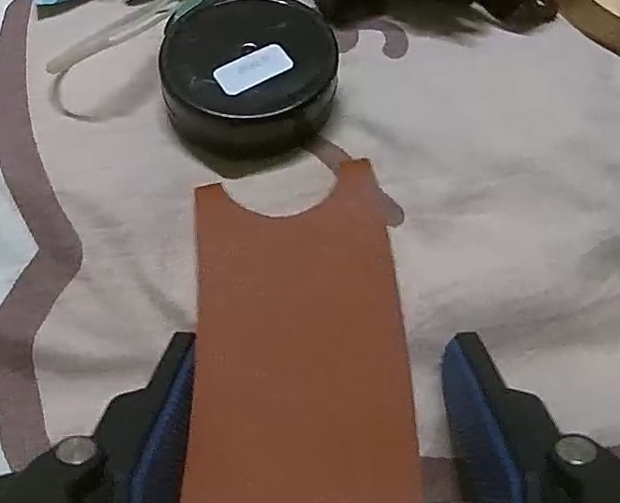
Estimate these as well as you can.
### depth of pixel column 261, row 247
In cm, please. Leave out the unit.
12.2

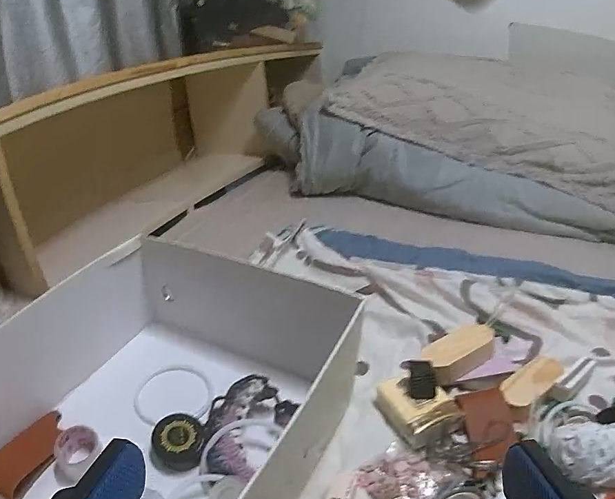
### depth of pixel column 583, row 413
In cm, please. Leave out the unit.
31.9

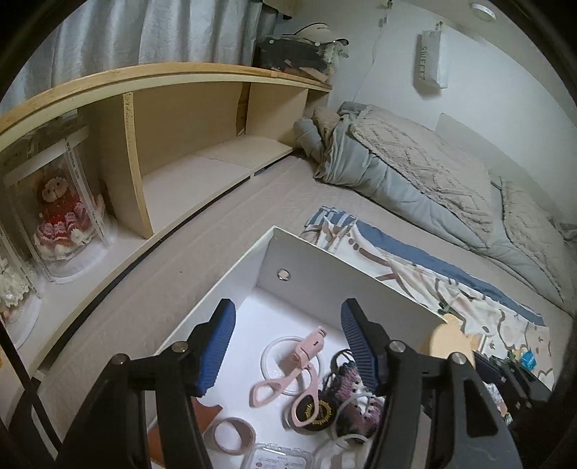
### depth of pixel column 194, row 169
In cm, please. Leave out the unit.
54.1

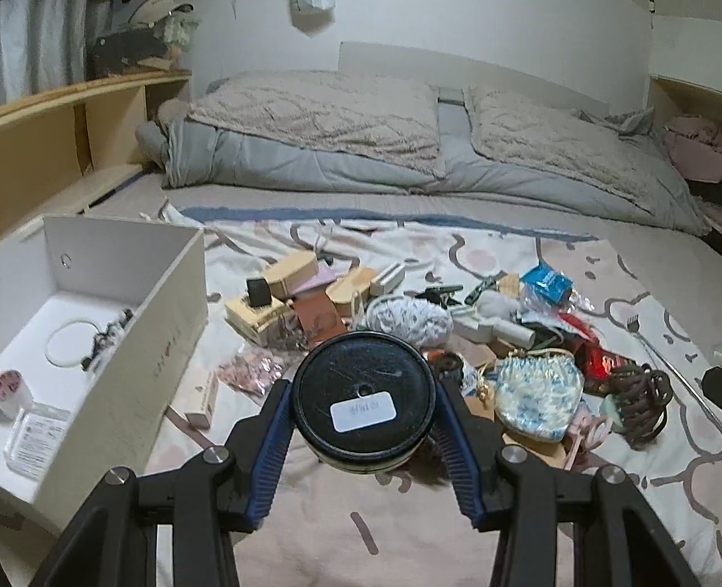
### depth of pixel column 573, row 206
In cm, please. Leave out the unit.
83.9

